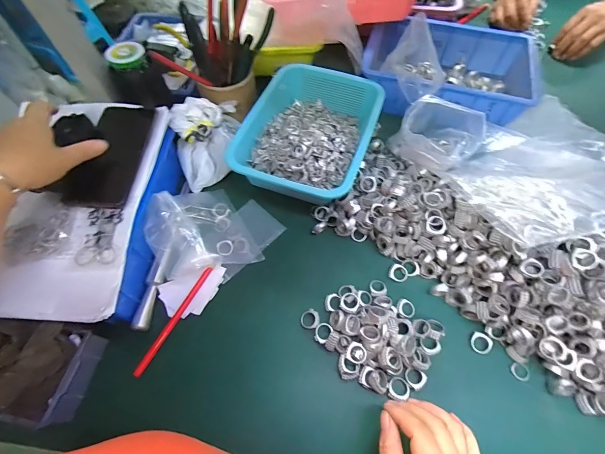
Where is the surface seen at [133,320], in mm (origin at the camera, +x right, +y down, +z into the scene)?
(-210, 116, 375)

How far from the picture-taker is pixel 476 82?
594mm

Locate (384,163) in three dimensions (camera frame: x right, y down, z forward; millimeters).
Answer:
(135, -104, 493)

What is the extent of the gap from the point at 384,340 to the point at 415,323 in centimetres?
5.1

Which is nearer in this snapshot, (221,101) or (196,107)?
(196,107)

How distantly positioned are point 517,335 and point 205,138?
1.610 feet

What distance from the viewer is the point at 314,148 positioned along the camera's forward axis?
437mm

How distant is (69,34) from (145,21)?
11.63 inches

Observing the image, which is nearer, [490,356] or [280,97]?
[490,356]

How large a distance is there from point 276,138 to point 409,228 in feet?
0.788

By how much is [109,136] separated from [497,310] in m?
0.544

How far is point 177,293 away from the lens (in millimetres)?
405

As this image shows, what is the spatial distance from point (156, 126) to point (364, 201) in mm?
306

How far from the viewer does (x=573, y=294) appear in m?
0.331

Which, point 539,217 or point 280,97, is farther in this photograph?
point 280,97

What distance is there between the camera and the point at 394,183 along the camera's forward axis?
1.414 ft

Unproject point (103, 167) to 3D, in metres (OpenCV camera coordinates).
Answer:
(-0.253, -0.076, 0.383)

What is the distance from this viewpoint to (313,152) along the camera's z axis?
0.437 meters

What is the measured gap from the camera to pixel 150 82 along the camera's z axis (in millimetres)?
429

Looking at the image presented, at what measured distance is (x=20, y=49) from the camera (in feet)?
4.013

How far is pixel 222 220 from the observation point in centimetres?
45.3

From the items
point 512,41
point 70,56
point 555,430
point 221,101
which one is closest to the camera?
point 555,430

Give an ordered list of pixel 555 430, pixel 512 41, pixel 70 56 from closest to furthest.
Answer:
pixel 555 430
pixel 70 56
pixel 512 41
